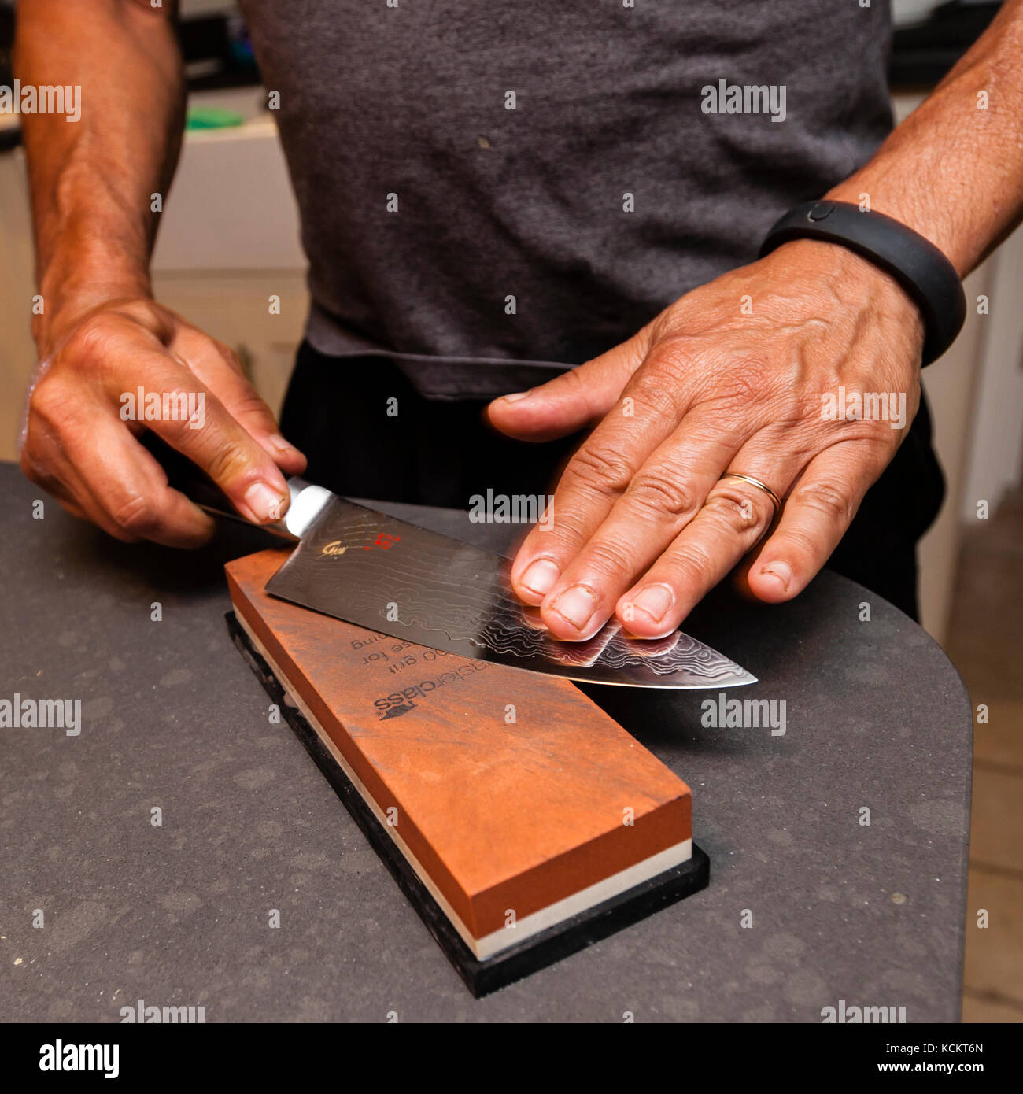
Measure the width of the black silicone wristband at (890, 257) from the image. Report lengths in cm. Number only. 1.9
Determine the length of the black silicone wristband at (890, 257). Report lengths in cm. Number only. 7.8
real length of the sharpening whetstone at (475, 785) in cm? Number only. 16.9
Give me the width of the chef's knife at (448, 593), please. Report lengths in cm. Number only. 4.1
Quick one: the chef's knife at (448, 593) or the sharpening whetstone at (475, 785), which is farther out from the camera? chef's knife
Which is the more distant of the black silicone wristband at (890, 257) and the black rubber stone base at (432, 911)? black silicone wristband
